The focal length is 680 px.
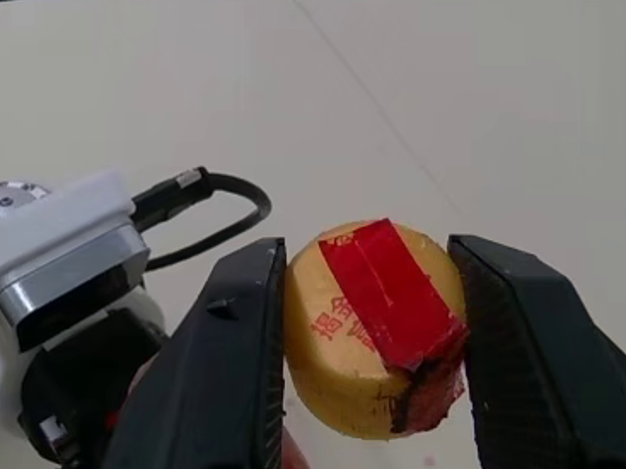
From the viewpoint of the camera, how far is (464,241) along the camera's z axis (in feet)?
0.315

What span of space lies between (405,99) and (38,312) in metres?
0.399

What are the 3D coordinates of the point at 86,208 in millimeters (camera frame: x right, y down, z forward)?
(-65, -7, 192)

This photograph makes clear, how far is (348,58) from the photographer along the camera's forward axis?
1.885 feet

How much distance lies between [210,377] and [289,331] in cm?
2.3

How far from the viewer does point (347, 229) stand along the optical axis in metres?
0.096

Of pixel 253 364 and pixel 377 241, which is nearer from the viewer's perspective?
pixel 253 364

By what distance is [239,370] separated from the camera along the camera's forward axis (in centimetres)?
6.8

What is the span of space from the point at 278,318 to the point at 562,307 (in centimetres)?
3.3

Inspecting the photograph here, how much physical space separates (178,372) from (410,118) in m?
0.467

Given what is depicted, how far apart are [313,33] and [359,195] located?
219 millimetres

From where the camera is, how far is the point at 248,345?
71 millimetres

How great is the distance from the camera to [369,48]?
58.8 centimetres

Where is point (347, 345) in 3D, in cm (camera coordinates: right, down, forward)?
(0.4, 1.4, 8.5)

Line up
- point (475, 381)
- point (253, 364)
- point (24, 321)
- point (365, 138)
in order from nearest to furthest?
point (253, 364)
point (475, 381)
point (24, 321)
point (365, 138)

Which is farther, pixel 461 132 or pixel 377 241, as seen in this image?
pixel 461 132

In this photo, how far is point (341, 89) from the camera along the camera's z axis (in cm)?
54.3

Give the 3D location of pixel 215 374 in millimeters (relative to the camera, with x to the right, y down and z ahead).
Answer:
(-10, 14, 68)

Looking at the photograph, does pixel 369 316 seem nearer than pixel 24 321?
Yes

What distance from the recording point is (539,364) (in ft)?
0.228

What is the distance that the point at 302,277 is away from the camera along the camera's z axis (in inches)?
3.62

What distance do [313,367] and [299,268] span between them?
14 mm

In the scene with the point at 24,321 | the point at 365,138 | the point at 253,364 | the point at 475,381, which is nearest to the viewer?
the point at 253,364
